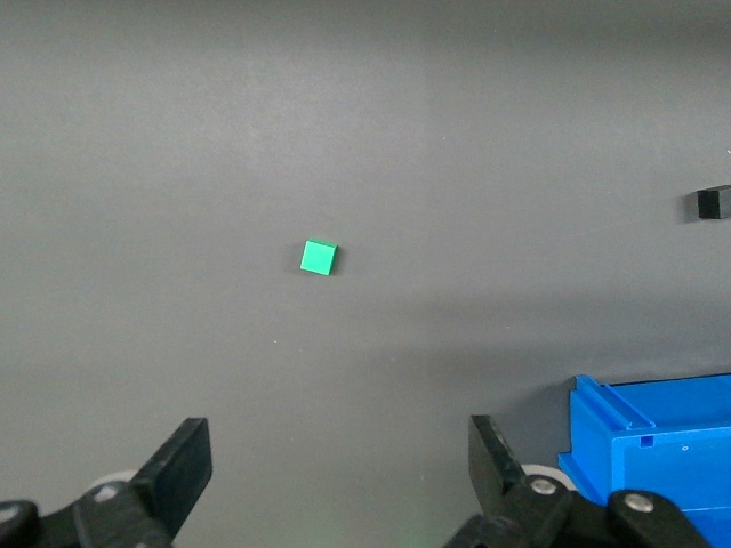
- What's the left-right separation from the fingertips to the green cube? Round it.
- Something like 5 cm left.
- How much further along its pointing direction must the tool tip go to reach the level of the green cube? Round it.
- Around 38 cm to go.
